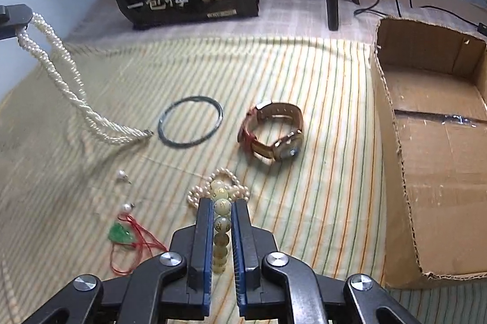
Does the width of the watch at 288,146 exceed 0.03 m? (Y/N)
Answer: Y
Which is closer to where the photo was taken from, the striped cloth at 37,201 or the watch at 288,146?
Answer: The watch
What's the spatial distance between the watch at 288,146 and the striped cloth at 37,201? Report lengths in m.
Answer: 0.283 m
